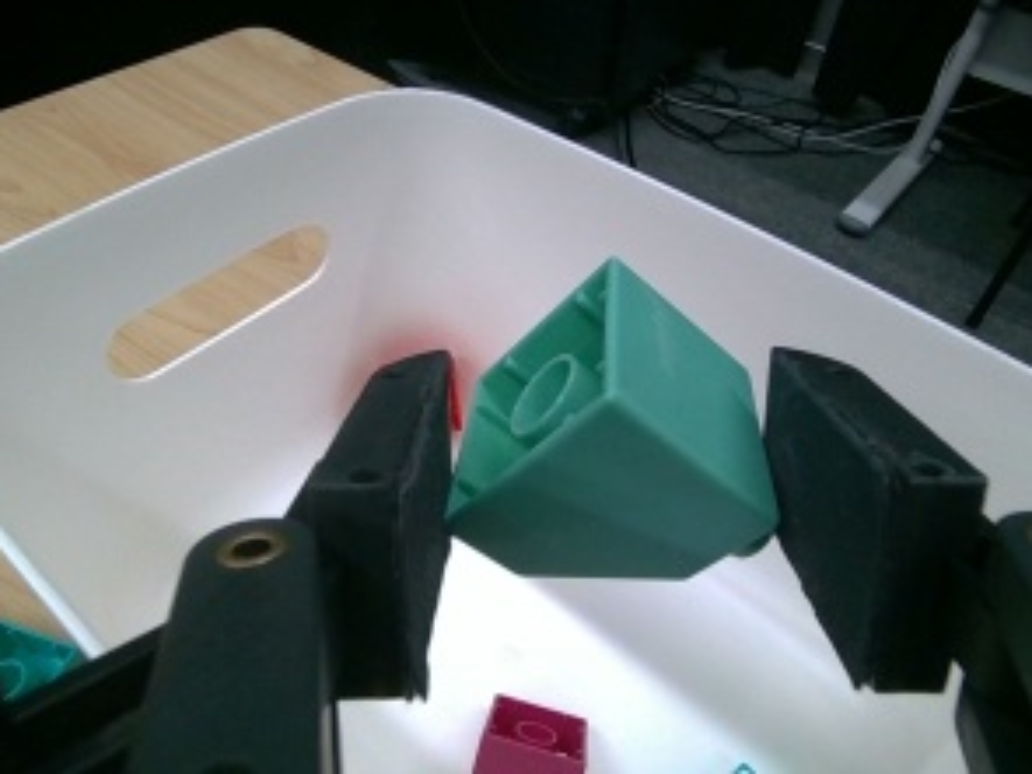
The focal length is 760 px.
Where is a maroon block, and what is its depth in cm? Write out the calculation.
Location: (536, 726)
Opposite edges: (484, 733), (585, 733)
Span in the image = 585 - 484 = 101 px
Physical span: about 3.2 cm
Distance = focal length * physical span / span in the image = 760 * 3.2 / 101 = 24.1 cm
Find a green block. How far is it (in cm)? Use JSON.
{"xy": [610, 436], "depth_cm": 8.2}
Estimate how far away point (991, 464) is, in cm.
20.4
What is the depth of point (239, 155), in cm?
22.4
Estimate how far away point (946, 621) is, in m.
0.073
